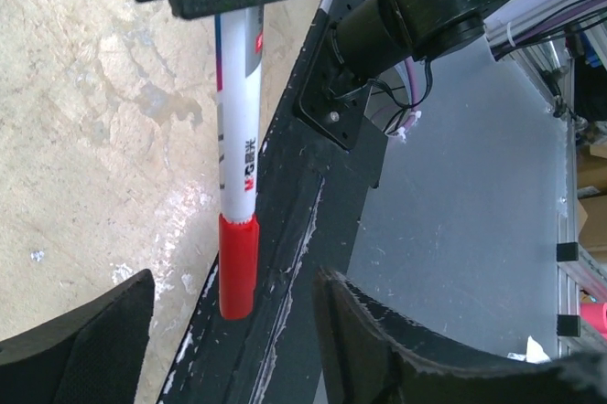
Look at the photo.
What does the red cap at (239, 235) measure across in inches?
0.4 inches
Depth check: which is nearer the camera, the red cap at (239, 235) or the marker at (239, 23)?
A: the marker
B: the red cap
A
